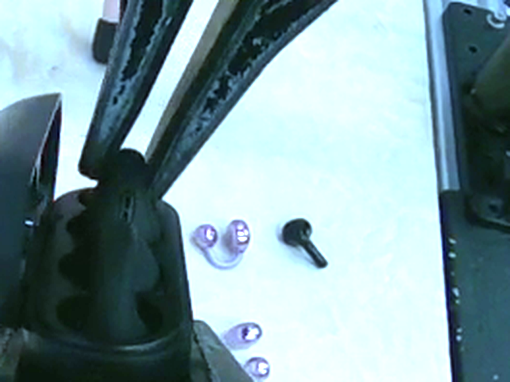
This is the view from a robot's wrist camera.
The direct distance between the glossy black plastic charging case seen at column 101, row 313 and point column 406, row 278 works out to forty centimetres.
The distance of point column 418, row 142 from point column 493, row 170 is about five centimetres.
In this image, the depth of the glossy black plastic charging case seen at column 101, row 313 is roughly eleven centimetres.
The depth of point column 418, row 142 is fifty-seven centimetres.
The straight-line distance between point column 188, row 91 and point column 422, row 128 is forty-five centimetres.
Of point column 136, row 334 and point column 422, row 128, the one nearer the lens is point column 136, row 334.
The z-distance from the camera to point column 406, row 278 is fifty centimetres.
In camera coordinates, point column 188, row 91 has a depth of fourteen centimetres.
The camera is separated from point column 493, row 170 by fifty-six centimetres.
